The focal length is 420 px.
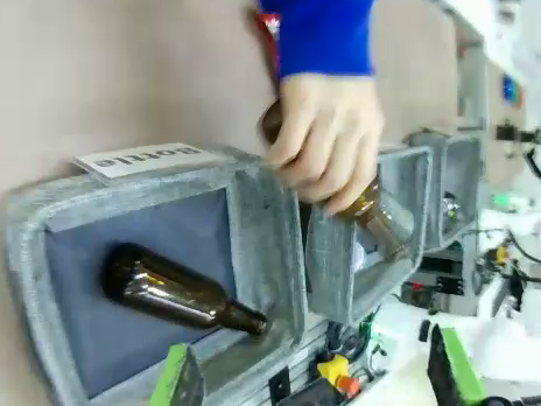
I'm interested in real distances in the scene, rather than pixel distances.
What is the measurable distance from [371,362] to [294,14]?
955mm

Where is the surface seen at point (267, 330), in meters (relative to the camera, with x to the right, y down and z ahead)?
(-0.005, 0.153, 0.493)

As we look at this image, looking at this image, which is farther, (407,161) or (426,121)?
(426,121)

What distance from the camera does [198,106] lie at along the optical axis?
1.417ft

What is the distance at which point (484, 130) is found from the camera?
173.4cm

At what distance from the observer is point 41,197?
10.34 inches

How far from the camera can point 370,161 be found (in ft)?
1.02

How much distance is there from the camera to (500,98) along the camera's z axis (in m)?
1.94

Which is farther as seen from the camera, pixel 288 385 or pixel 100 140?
pixel 288 385

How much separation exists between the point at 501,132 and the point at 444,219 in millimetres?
1197

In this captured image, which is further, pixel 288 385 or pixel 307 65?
pixel 288 385

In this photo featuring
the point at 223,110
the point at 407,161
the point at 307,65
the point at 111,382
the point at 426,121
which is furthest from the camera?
the point at 426,121

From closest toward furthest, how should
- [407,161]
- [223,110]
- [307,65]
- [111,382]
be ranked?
[307,65], [111,382], [223,110], [407,161]

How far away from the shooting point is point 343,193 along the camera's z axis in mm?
317

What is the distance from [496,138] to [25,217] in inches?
82.40

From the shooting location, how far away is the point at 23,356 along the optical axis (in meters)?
0.30

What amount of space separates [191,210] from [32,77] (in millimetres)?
206

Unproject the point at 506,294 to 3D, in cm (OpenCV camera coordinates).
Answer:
(155.9, 58.9, 244.2)

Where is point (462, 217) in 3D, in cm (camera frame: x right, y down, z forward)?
(48.4, 3.2, 99.1)

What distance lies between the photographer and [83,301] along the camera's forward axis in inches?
13.44

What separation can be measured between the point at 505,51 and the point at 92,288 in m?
2.40

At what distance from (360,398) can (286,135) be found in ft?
2.90

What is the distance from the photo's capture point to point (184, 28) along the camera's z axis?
40.8 centimetres
